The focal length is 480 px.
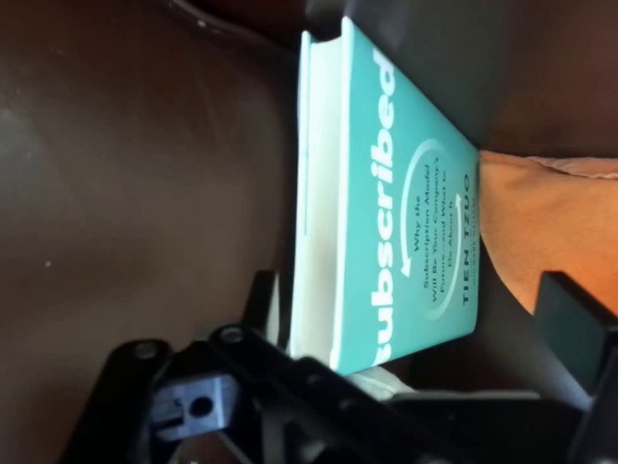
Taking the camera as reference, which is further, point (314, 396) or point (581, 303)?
point (581, 303)

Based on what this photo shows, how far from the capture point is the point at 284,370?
95mm

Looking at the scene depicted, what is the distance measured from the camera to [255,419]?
10.1 cm

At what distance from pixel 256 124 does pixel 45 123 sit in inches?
3.54

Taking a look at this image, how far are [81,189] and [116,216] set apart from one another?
15 mm

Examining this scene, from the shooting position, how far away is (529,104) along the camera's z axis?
28.7cm

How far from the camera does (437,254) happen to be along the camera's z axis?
0.31 m

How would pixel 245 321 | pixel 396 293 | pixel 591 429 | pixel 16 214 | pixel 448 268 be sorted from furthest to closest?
pixel 448 268, pixel 396 293, pixel 16 214, pixel 245 321, pixel 591 429

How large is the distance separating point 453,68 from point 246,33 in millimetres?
109

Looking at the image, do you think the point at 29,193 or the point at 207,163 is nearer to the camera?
the point at 29,193

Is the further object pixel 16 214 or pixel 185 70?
pixel 185 70

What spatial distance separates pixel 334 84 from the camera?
21.3 cm

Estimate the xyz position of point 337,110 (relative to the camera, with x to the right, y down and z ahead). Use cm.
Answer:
(1.3, -5.3, 21.1)

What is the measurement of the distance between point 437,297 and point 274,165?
15.2 centimetres

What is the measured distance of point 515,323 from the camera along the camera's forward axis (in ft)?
1.28

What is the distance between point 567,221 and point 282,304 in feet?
0.79

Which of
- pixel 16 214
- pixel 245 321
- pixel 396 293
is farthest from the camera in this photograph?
pixel 396 293

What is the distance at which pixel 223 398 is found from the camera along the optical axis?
116 mm

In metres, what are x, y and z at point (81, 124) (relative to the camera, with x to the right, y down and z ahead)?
(-0.076, -0.036, 0.162)

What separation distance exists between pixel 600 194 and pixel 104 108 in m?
0.32

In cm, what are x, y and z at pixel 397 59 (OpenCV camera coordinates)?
(4.6, -9.0, 25.0)

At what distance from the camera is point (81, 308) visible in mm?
167

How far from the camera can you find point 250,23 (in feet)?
0.74
